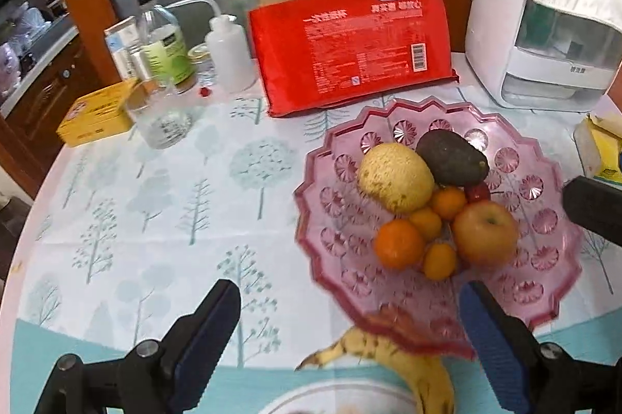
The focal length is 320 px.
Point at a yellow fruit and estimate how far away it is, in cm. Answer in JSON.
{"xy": [393, 176], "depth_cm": 27.6}
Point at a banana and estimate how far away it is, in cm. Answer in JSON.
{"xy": [424, 372], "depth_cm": 22.4}
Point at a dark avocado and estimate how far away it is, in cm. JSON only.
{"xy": [451, 158], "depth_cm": 29.6}
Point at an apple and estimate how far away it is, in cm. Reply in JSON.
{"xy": [484, 233], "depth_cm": 25.8}
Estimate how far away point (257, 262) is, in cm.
31.4
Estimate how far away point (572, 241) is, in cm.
24.1
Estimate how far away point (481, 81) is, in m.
0.455
